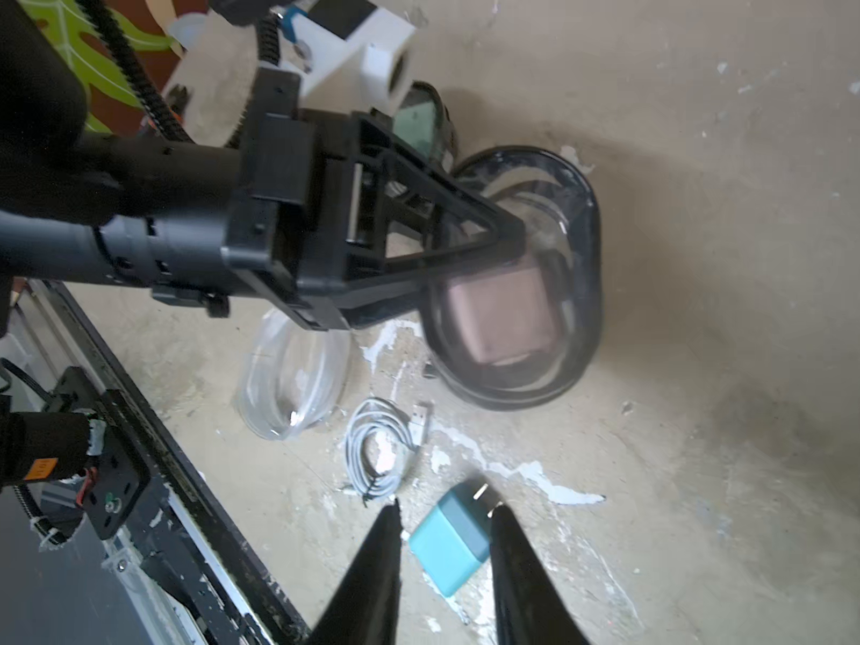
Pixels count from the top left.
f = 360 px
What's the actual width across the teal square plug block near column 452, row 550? approximately 49 mm
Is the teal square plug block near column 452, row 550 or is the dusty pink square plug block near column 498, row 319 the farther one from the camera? the teal square plug block
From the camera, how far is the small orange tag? approximately 336 mm
